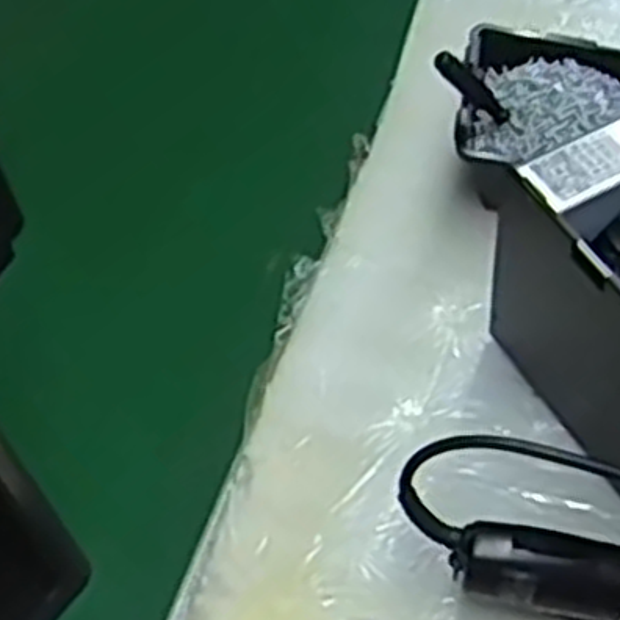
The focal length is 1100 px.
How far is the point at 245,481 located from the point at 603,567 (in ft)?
0.676

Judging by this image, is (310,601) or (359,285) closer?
(310,601)

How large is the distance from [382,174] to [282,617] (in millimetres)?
320

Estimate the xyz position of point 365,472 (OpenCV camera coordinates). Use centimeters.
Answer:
(3.1, 8.9, 60.4)

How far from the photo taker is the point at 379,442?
2.024 feet

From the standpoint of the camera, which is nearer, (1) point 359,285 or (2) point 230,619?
(2) point 230,619

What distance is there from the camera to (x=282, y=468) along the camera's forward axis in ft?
2.021

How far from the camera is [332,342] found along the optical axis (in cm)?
67.0

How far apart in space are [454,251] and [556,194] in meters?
0.182

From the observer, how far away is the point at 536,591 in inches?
20.28

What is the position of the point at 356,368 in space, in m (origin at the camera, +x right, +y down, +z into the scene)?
(0.028, 0.035, 0.656)

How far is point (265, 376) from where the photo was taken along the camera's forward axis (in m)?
0.649

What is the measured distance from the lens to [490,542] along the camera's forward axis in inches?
20.50

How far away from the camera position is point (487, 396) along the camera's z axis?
63.1 centimetres

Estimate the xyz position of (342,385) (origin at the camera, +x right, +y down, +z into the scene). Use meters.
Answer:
(0.019, 0.045, 0.649)

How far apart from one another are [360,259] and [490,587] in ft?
0.836

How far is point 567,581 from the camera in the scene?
512 millimetres

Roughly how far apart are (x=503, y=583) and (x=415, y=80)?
0.400 metres

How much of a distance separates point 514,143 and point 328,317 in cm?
15.6

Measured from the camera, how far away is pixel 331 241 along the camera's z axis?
71.5cm
